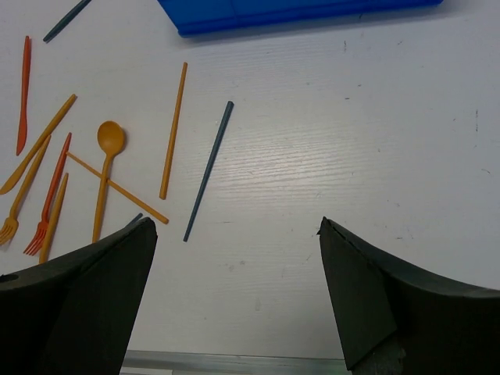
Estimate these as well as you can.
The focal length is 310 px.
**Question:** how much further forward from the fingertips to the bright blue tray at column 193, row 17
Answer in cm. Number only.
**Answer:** 33.1

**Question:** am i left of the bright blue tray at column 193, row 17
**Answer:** Nope

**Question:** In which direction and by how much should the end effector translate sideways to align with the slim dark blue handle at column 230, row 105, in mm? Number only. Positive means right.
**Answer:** -21

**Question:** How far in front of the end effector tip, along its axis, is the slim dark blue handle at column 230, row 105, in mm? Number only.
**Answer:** 252

